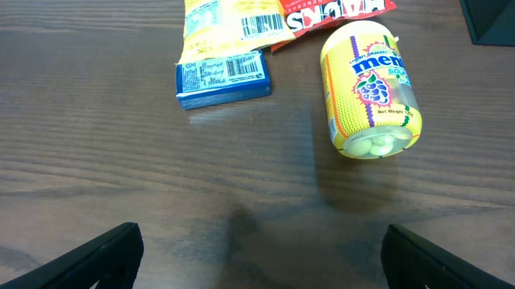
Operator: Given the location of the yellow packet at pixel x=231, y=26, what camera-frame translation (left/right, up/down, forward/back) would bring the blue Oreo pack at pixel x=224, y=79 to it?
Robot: right by 0.1 inches, then up by 2.1 inches, then forward by 0.8 inches
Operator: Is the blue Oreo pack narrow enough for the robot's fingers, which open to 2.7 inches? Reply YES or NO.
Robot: YES
